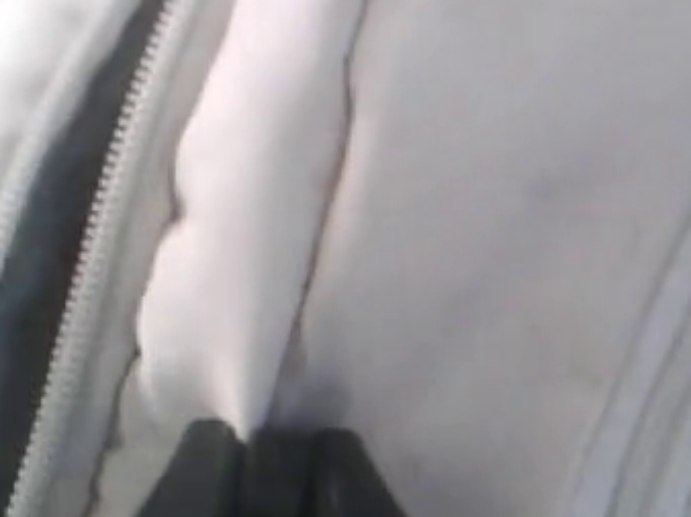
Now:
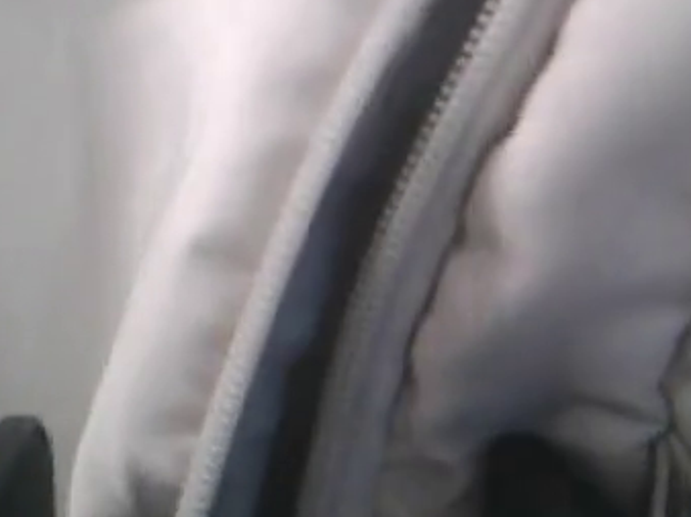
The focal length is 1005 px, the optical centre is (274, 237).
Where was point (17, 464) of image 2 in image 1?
on the gripper
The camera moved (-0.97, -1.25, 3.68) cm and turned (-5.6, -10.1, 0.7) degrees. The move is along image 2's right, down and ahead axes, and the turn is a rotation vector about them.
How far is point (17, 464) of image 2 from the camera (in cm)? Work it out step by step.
In image 1: it moves with the camera, so can't triangulate
Estimated depth ≈ 10.3 cm
